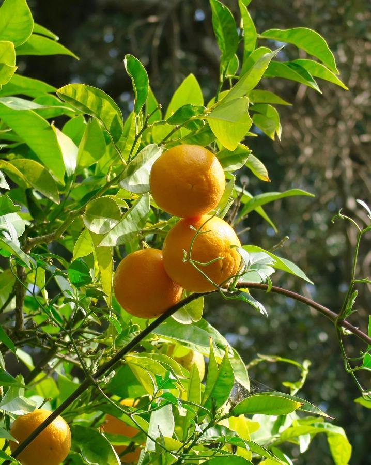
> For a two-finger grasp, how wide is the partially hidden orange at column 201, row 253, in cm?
Around 6.8 centimeters, I'd say.
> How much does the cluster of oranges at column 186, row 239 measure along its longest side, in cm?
Around 15.2 centimeters long.
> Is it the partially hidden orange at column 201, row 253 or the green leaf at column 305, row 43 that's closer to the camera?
The partially hidden orange sits closer.
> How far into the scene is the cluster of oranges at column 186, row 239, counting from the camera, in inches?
That's 29.8 inches.
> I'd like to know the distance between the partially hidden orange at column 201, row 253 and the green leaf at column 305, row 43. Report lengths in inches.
~11.3 inches
